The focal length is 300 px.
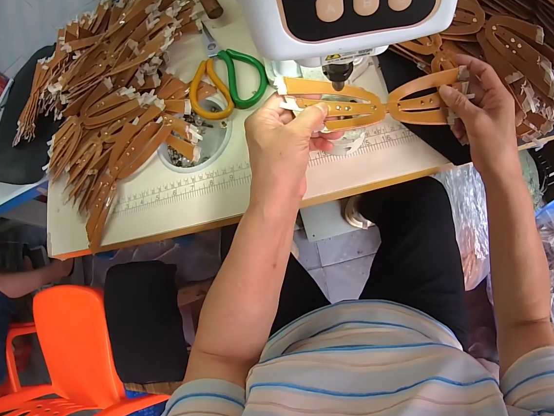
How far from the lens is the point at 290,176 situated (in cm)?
25.3

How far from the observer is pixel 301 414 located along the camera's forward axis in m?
0.201

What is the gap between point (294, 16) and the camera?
100 mm

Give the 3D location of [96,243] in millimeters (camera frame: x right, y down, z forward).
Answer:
(-254, 55, 368)

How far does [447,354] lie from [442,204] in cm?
31.9

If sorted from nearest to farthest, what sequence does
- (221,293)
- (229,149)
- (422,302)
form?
1. (221,293)
2. (229,149)
3. (422,302)

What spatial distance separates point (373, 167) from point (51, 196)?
1.632ft

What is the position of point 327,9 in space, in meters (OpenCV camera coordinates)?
(0.019, -0.077, 0.098)

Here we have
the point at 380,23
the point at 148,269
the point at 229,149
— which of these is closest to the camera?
the point at 380,23

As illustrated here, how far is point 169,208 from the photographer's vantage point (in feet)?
1.162

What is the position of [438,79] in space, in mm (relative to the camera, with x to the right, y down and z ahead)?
(169, -133, 261)

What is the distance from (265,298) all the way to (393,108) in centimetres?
22.9

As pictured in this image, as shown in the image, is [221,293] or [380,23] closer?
[380,23]

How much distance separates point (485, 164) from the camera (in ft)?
0.779

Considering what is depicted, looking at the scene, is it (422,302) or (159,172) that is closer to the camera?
(159,172)

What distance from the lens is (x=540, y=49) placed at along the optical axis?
18.4 cm

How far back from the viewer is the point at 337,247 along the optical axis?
103.2 centimetres

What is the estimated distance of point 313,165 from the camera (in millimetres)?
324

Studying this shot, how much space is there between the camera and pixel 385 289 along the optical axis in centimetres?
49.3

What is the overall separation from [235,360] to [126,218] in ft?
0.738

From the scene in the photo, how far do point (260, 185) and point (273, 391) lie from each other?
179 millimetres

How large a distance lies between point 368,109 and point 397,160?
7.1 cm
